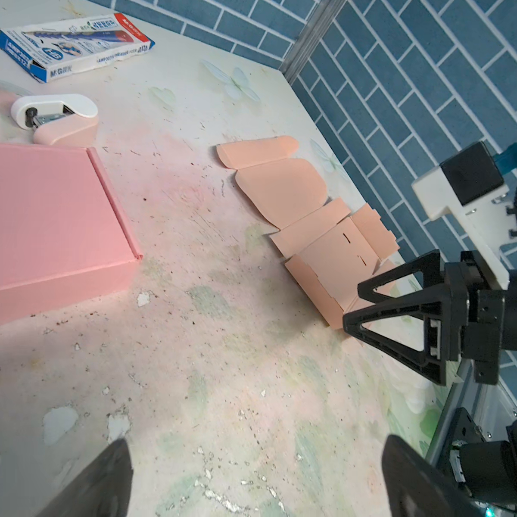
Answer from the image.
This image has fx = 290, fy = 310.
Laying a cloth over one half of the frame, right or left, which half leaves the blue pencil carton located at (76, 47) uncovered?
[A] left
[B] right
[B]
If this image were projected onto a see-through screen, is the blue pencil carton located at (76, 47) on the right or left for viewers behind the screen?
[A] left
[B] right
[B]
